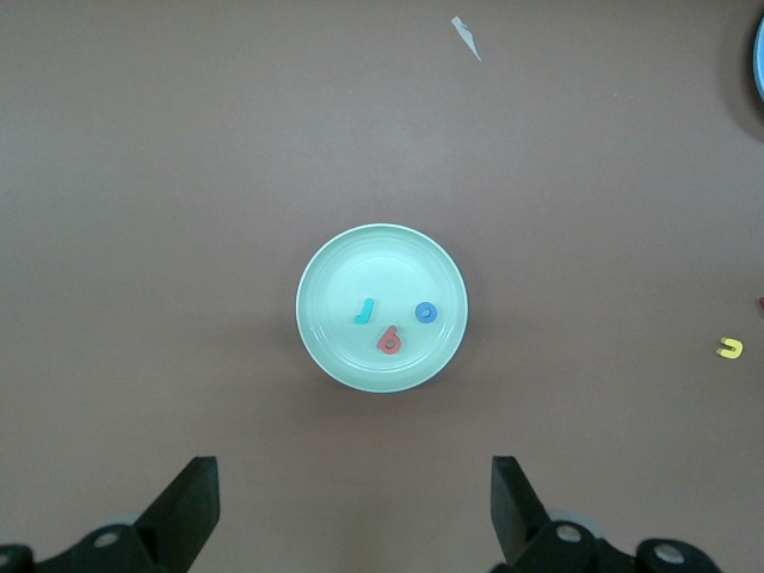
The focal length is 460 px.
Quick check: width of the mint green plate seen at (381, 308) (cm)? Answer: About 19.6 centimeters, judging by the image.
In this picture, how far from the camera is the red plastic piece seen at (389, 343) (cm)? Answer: Depth: 55.9 centimeters.
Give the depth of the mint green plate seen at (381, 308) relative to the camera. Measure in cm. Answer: 55.4 centimeters.
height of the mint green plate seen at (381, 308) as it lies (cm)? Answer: It's 2.1 centimeters tall.
